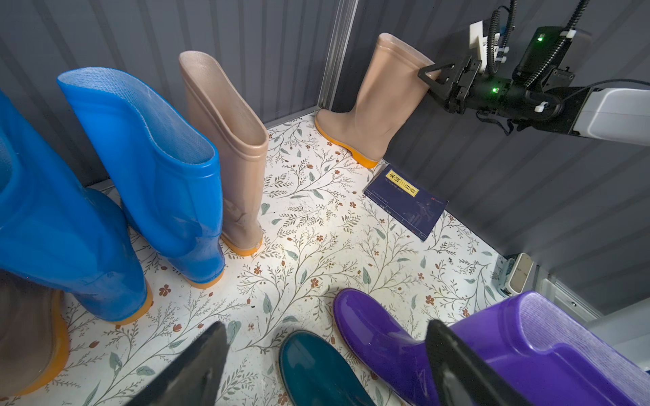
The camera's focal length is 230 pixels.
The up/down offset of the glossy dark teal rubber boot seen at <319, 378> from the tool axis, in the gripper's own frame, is 9 inches down.
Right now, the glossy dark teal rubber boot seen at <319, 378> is 10 inches from the gripper tips.
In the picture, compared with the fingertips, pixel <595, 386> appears lower.
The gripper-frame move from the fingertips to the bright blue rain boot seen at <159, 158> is 5 inches to the left, 1 inch up and 4 inches forward.
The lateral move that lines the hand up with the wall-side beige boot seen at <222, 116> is 4 inches to the left.
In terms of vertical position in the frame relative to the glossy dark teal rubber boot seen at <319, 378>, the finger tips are further up.
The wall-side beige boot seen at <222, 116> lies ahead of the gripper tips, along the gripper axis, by 7 inches.
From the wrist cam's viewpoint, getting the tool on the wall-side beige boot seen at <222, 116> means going up.
